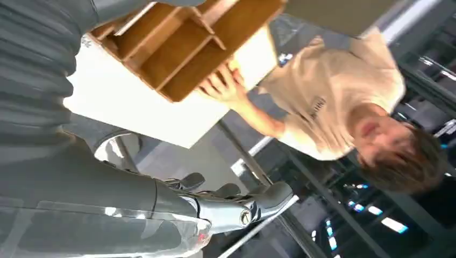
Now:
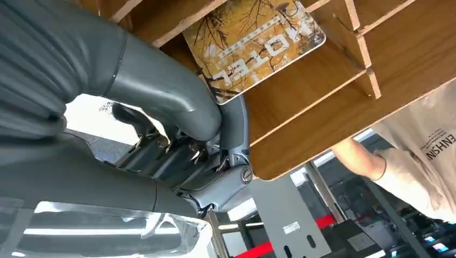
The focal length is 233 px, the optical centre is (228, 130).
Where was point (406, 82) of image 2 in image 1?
[232, 38]
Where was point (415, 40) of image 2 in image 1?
[235, 17]
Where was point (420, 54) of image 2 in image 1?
[237, 23]
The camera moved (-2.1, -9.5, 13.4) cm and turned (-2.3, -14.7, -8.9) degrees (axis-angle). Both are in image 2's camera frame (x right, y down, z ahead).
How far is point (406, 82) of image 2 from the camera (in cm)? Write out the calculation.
Match in image 1: (232, 38)
Lens distortion: small
With the camera's turn undone = (232, 38) rotated by (2.3, 14.7, 8.9) degrees = (310, 29)
Disparity in x = 310 - 406 = -96 px
Pixels from centre = 310 - 228 = 82 px
Depth = (focal length * move right - pixels from centre * move ahead) / disparity = (233 * (-2.1) - 82 * 13.4) / (-96) = (-489.3 - 1098.8) / (-96) = -1588.1 / (-96) = 16.5 cm
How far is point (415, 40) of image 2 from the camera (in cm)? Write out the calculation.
Match in image 1: (235, 17)
Lens distortion: small
With the camera's turn undone = (235, 17) rotated by (2.3, 14.7, 8.9) degrees = (317, 6)
Disparity in x = 317 - 415 = -98 px
Pixels from centre = 317 - 228 = 89 px
Depth = (focal length * move right - pixels from centre * move ahead) / disparity = (233 * (-2.1) - 89 * 13.4) / (-98) = (-489.3 - 1192.6) / (-98) = -1681.9 / (-98) = 17.2 cm
